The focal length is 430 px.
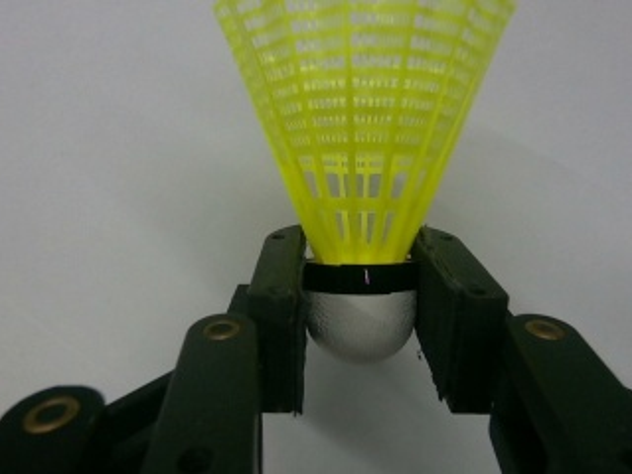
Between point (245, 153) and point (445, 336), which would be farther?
point (245, 153)

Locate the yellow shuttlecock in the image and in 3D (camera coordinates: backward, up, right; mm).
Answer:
[364, 119], at (-63, 17, 7)

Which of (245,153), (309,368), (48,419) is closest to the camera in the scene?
(48,419)

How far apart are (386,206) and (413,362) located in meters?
0.077

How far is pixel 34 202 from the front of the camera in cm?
14.8

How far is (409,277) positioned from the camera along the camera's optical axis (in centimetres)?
7.9

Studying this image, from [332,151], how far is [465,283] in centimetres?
3.1

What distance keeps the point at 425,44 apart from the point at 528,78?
0.438 feet

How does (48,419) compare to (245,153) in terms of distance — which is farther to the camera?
(245,153)

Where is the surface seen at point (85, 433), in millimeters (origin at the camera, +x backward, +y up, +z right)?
(-52, -24, -28)

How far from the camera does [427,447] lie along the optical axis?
12.2 centimetres

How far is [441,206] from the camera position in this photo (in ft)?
0.484

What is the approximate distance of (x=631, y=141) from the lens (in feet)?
0.515

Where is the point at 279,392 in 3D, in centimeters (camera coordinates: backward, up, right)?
(-7.1, -2.6, -0.6)

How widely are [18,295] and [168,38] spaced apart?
0.364 feet

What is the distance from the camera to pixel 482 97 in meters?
0.163

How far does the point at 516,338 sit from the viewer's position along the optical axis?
65 mm

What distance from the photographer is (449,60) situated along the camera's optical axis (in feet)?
0.199
